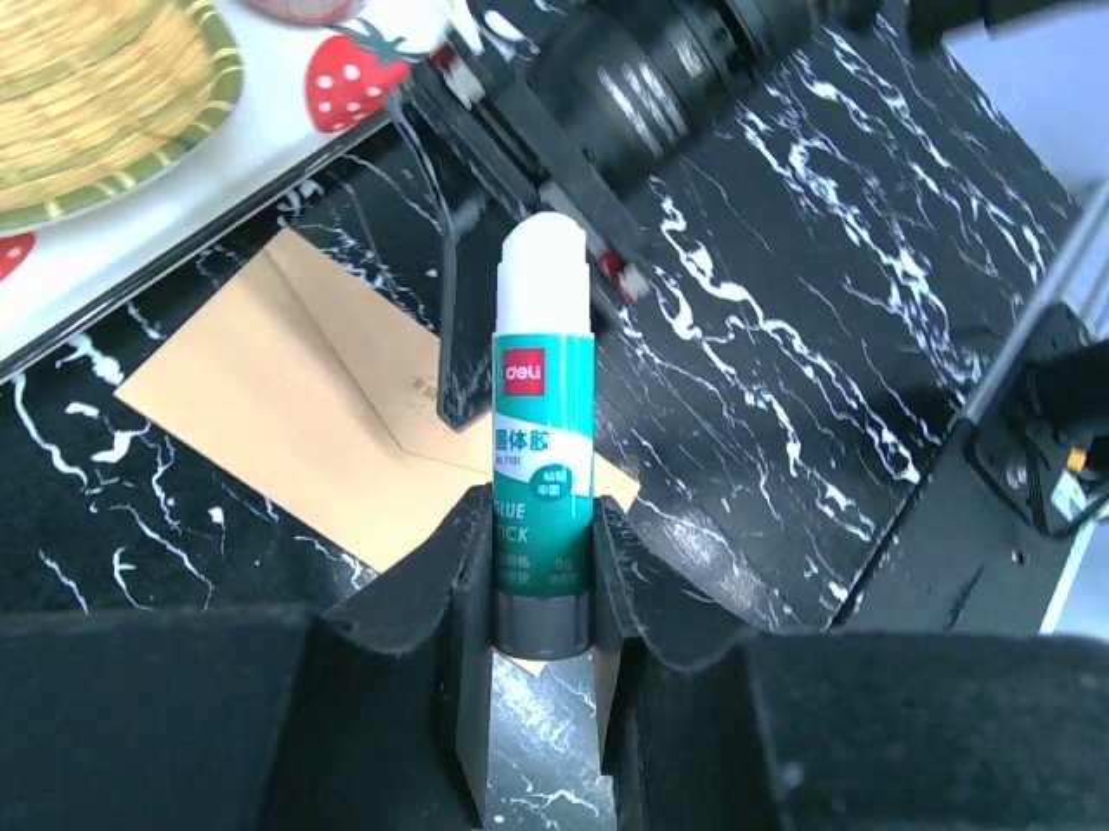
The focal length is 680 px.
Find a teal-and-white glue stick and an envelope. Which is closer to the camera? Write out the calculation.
Teal-and-white glue stick: pixel (544, 364), depth ~ 12.1 cm
Envelope: pixel (298, 380), depth ~ 30.6 cm
Compare the depths: 12.1 < 30.6
Closer: teal-and-white glue stick
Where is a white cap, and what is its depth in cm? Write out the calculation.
Position in the image: (544, 267)
Endpoints: (543, 213), (543, 333)
Size in the image = 333 - 213 = 120 px
Physical size ~ 2.3 cm
Depth = focal length * physical size / size in the image = 680 * 2.3 / 120 = 13.0 cm
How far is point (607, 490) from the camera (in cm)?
34.8
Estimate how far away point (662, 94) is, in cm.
19.9
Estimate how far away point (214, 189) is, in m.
0.31
